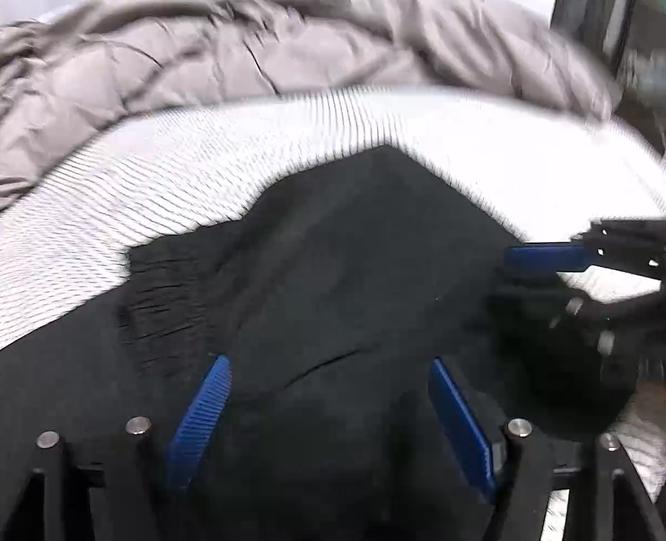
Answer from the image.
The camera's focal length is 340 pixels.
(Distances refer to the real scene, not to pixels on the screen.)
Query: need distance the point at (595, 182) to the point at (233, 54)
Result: 0.533 m
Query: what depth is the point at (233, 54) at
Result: 0.405 m
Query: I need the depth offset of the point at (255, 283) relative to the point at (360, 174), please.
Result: -0.069 m
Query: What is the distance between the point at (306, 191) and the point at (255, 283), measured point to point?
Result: 0.087 m
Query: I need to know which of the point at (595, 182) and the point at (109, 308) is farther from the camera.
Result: the point at (595, 182)
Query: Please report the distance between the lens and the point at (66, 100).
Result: 0.307 m
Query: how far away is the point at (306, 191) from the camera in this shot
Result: 0.246 m
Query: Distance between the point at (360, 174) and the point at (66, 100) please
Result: 0.412 m
